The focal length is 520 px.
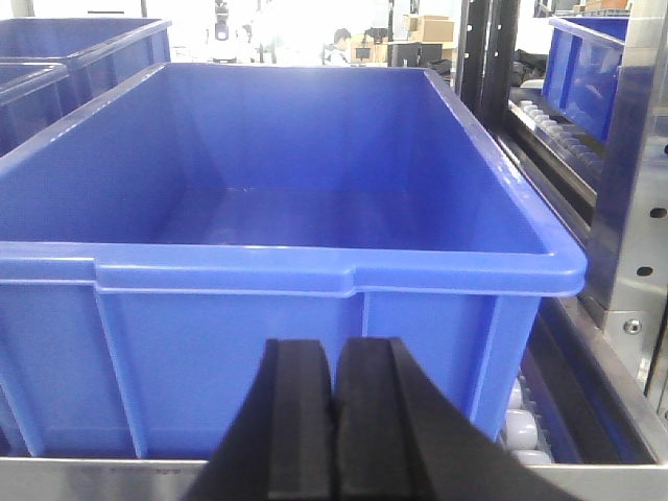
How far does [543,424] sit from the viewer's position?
431mm

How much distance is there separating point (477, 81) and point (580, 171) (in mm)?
338

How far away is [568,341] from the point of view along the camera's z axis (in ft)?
1.47

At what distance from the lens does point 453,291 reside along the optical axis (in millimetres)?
264

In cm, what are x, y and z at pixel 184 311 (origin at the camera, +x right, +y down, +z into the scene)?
(-7.9, 4.1, 27.3)

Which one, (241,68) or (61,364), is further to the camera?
(241,68)

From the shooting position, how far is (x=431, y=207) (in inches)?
21.90

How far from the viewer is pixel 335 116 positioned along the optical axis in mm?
676

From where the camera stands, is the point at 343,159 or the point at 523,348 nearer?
the point at 523,348

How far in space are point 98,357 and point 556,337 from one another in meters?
0.37

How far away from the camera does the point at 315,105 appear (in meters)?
0.67

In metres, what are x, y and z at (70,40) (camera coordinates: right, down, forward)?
(-0.534, -0.393, 1.058)

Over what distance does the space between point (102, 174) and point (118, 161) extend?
0.122 feet

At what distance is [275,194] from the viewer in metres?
0.70

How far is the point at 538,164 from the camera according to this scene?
0.85 metres

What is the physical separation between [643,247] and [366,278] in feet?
0.89

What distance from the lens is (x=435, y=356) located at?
294 mm

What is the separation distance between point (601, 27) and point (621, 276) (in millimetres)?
806

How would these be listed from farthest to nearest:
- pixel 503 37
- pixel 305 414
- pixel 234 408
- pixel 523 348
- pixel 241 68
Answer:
pixel 503 37 > pixel 241 68 > pixel 234 408 > pixel 523 348 > pixel 305 414

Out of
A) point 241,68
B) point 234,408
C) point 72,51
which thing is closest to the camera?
point 234,408

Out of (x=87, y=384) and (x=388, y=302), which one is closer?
(x=388, y=302)

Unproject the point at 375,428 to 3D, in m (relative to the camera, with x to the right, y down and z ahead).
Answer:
(0.007, 0.031, 0.082)

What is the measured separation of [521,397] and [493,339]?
193mm
